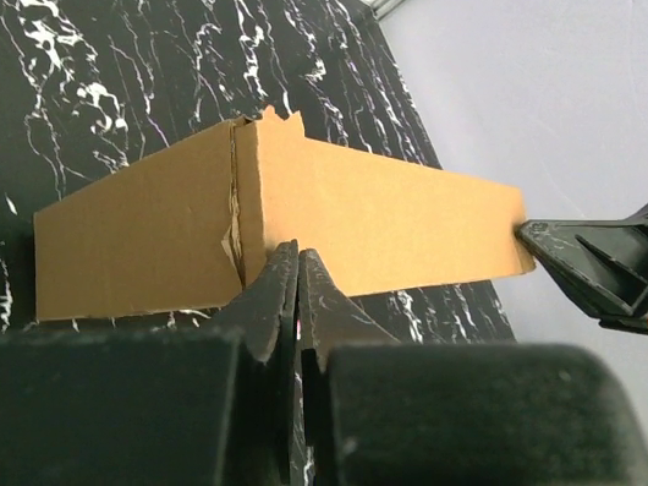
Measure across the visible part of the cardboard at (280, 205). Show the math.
Real size ≈ 28.5 cm
Edge pixels: (36, 226), (504, 186)
Apparent size = √((504 − 36)² + (226 − 186)²) = 470 px
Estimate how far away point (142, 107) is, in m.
0.383
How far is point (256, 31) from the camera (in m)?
0.556
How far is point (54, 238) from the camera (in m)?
0.251
